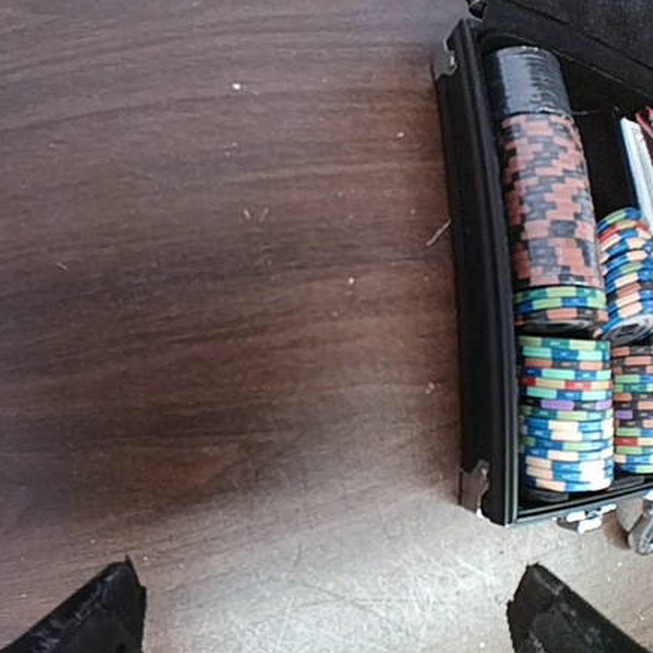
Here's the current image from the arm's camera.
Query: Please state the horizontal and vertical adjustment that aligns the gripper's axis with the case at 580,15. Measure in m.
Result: Move 0.123 m right and 0.151 m up.
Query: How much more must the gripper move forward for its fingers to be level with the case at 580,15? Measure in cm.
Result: Roughly 17.4 cm.
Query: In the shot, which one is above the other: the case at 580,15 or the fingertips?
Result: The case at 580,15 appears above the fingertips in the shot.
